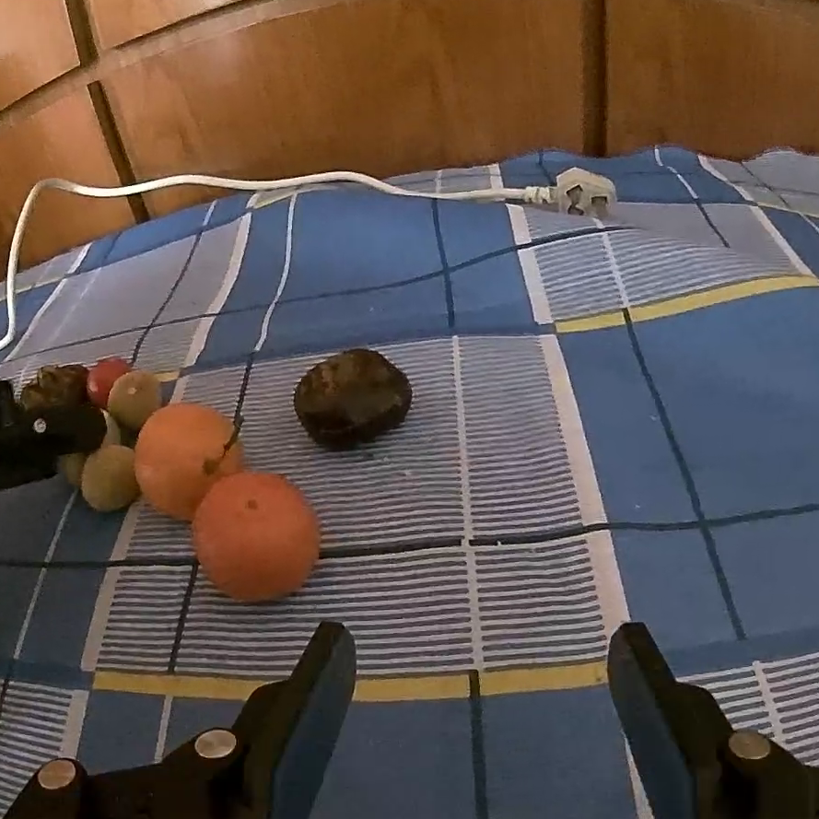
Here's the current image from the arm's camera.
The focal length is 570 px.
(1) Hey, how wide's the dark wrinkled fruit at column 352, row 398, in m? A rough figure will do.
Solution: 0.04m
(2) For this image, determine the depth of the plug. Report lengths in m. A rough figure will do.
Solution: 0.29m
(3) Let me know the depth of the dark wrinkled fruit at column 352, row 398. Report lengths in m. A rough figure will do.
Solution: 0.19m
